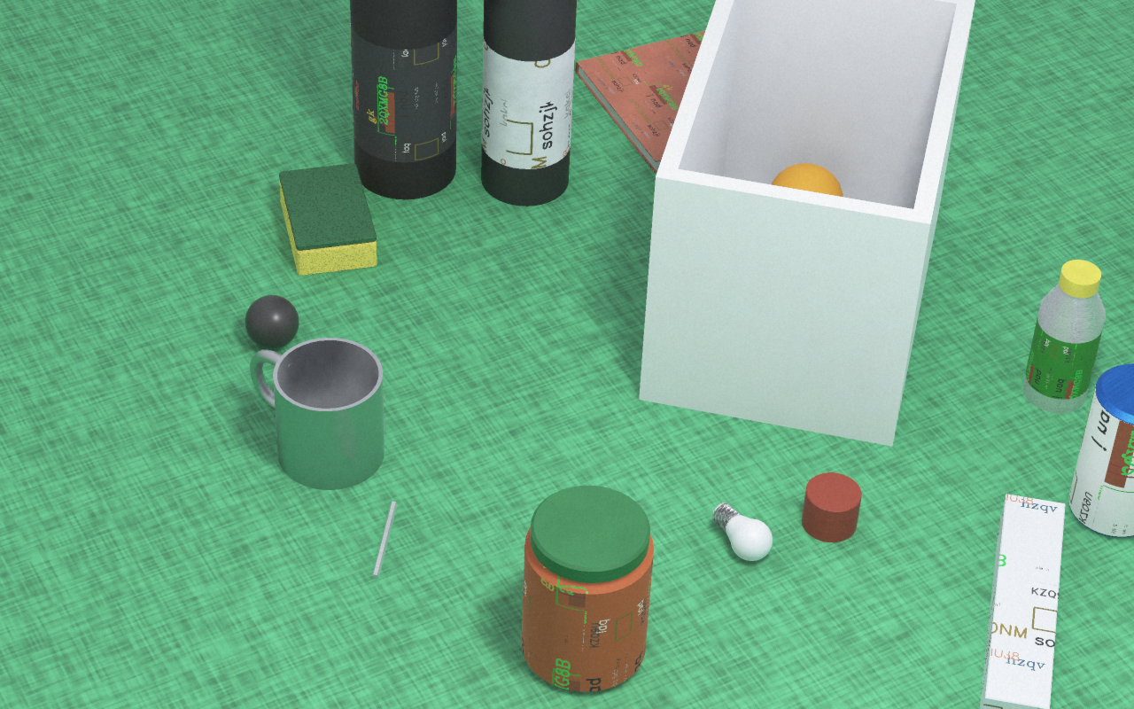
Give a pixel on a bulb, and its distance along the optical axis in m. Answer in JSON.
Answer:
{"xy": [743, 533], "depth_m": 1.795}

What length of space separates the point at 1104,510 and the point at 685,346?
33.6cm

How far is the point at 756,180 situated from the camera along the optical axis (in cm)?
213.3

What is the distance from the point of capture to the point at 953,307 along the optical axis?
2.03 m

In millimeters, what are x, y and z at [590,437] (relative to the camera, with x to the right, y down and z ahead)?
(18, 64, 1904)

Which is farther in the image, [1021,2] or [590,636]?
[1021,2]

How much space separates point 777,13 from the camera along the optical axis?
79.45 inches

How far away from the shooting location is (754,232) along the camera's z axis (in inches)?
71.01

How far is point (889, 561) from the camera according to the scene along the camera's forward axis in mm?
1817

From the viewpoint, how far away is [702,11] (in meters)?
2.34

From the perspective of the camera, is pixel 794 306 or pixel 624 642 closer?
pixel 624 642

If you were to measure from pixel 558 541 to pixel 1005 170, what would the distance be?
28.16 inches

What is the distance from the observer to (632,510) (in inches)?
65.81

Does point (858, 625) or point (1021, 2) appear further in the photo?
point (1021, 2)

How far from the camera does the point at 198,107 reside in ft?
7.22

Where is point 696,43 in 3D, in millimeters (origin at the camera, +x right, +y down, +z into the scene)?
(120, -286, 2281)

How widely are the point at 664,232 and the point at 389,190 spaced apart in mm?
366

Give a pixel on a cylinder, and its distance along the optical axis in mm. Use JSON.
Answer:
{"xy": [831, 507], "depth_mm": 1810}

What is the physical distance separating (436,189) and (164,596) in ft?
1.66
